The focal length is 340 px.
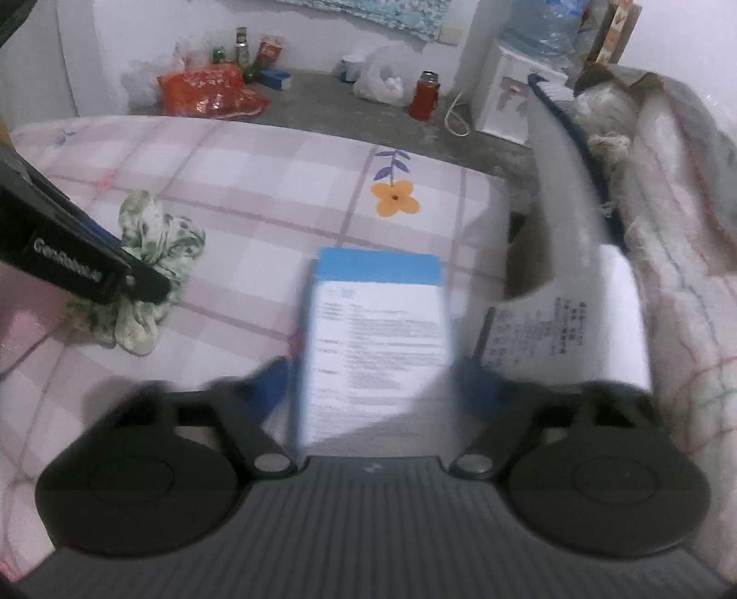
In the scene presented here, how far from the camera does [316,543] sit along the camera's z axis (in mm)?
40

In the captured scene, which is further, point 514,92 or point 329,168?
point 514,92

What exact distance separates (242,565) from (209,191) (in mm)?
236

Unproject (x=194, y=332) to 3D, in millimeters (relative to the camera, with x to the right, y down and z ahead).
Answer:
(-98, 24, 168)

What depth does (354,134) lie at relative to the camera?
3.453 ft

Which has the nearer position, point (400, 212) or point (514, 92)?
point (400, 212)

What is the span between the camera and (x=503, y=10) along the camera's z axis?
893mm

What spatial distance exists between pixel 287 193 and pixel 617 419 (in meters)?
0.219

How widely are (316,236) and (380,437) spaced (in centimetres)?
12.4

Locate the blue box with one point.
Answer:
(376, 332)

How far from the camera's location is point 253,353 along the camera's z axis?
0.165 meters

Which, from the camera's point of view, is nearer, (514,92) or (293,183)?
(293,183)

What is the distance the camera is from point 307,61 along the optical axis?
125.9 cm

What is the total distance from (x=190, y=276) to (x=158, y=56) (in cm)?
159.1

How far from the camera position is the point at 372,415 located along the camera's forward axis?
0.432 feet

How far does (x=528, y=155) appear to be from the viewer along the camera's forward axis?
3.669 feet

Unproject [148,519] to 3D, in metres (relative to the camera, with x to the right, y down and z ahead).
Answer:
(-0.038, 0.038, 0.038)

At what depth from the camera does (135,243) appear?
0.573 ft
